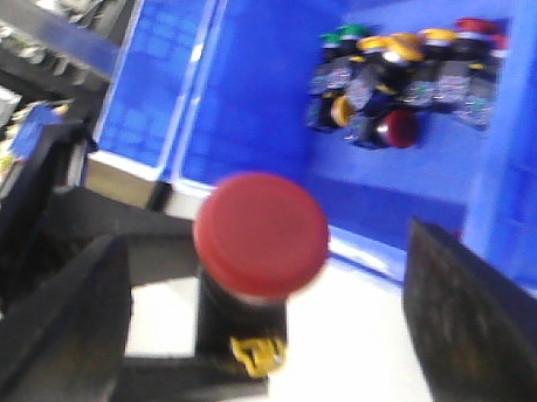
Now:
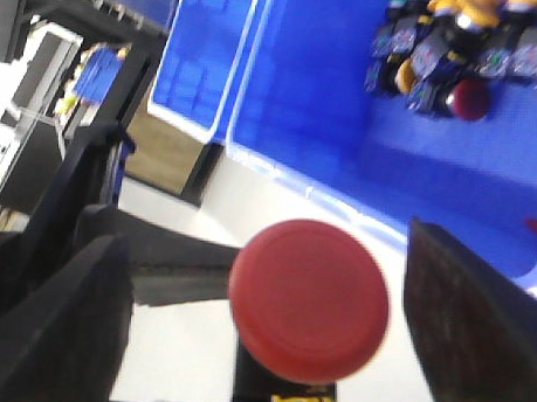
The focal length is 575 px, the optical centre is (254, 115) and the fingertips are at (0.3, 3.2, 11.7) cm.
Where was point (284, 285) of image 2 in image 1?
[239, 222]
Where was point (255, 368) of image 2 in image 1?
[214, 313]
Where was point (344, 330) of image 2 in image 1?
[290, 254]
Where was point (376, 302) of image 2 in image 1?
[318, 233]
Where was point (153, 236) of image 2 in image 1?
[120, 211]
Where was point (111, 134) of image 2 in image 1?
[76, 133]
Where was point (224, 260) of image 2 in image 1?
[187, 228]
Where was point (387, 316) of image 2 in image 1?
[326, 244]
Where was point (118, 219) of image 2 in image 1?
[87, 197]
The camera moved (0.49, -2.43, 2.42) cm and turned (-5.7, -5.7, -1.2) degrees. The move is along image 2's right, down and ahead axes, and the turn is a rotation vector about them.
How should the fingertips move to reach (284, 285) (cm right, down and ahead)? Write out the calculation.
In image 1: (239, 222)
Lens distortion: small
Corrected for the turn = (239, 222) rotated by (5.7, 5.7, 1.2) degrees = (295, 164)
Shift in y = 164 - 285 = -121 px
Pixels from centre = 164 - 115 = 49 px
Depth = (focal length × move down - pixels from centre × move ahead) / shift = (575 × (-2.43) - 49 × 2.42) / (-121) = (-1397.25 - 118.58) / (-121) = -1515.83 / (-121) = 12.5 cm
Right of the camera = (x - centre x) × depth / focal length = (284 - 254) × 12.5 / 575 = 0.7 cm
Down from the camera = (y - centre y) × depth / focal length = (285 - 115) × 12.5 / 575 = 3.7 cm
From the fingertips = (right, down, depth) - fingertips = (0.7, 3.7, 12.5) - (0.3, 3.2, 11.7) = (0.4, 0.5, 0.8) cm
Between the fingers? maybe
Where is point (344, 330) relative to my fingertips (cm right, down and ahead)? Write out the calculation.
In image 1: (290, 254)
Lens distortion: small
Corrected for the turn = (290, 254) rotated by (5.7, 5.7, 1.2) degrees = (344, 197)
Shift in y = 197 - 330 = -133 px
Pixels from centre = 197 - 115 = 82 px
Depth = (focal length × move down - pixels from centre × move ahead) / shift = (575 × (-2.43) - 82 × 2.42) / (-133) = (-1397.25 - 198.44) / (-133) = -1595.69 / (-133) = 12.0 cm
Right of the camera = (x - centre x) × depth / focal length = (344 - 254) × 12.0 / 575 = 1.9 cm
Down from the camera = (y - centre y) × depth / focal length = (330 - 115) × 12.0 / 575 = 4.5 cm
From the fingertips = (right, down, depth) - fingertips = (1.9, 4.5, 12.0) - (0.3, 3.2, 11.7) = (1.6, 1.3, 0.3) cm
Between the fingers? maybe
